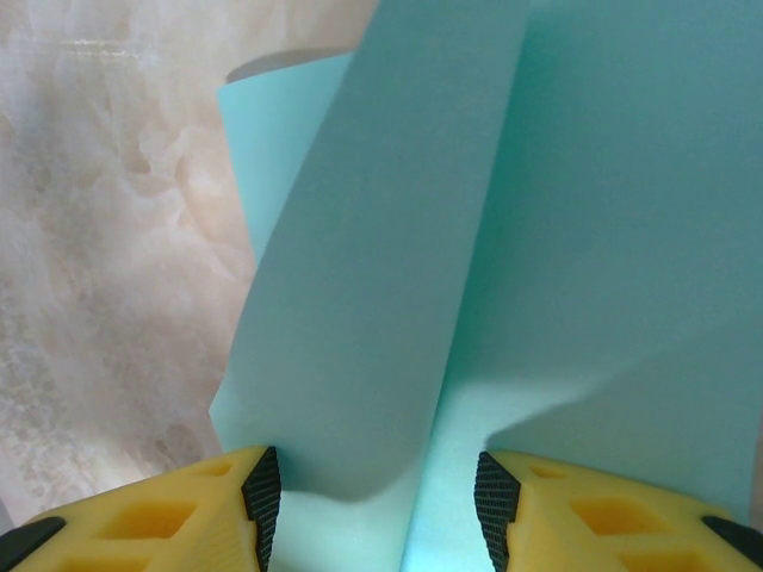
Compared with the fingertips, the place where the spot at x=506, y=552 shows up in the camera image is lower.
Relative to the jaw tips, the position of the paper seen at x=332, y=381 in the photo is higher.
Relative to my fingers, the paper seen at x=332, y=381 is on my left.
